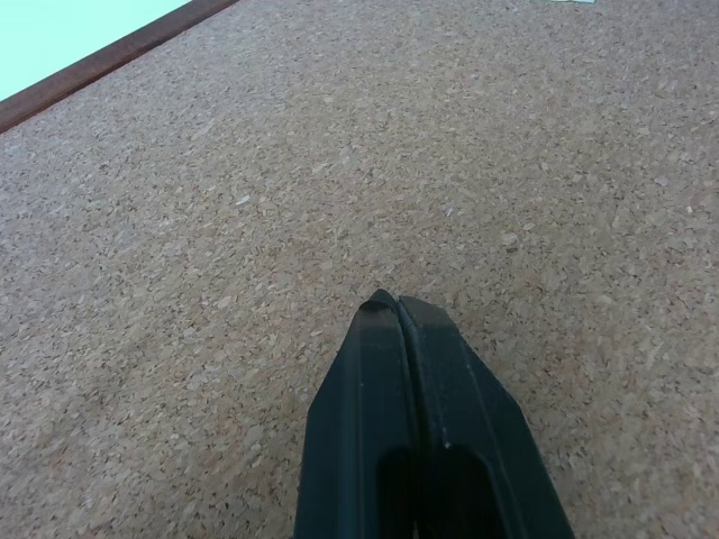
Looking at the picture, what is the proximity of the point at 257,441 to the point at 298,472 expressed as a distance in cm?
1.1

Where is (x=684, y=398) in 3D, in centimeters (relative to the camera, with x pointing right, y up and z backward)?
(6.6, -2.6, -9.0)

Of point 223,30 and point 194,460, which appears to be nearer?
point 194,460

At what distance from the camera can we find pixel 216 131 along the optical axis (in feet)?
0.508

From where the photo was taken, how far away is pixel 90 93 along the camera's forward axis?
0.587ft

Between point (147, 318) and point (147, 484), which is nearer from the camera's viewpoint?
point (147, 484)

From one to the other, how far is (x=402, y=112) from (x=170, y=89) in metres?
0.095

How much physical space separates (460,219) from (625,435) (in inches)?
2.49

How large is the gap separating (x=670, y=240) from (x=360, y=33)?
141 mm

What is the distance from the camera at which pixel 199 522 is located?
0.280 feet

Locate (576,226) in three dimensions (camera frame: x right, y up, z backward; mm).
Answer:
(56, 12, -117)

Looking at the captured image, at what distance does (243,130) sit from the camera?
154mm

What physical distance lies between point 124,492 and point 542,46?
0.625 ft

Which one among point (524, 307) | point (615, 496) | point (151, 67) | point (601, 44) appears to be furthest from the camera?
point (151, 67)

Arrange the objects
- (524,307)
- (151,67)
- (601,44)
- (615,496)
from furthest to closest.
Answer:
(151,67) > (601,44) > (524,307) > (615,496)

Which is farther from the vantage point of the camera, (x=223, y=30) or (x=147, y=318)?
(x=223, y=30)

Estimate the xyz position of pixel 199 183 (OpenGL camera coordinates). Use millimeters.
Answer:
(-52, 28, -140)

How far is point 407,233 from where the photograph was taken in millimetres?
121

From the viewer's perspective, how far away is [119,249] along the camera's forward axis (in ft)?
0.418

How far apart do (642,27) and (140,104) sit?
194mm

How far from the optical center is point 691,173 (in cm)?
12.3

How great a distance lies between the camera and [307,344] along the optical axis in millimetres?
105

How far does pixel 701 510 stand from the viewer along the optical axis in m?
0.079
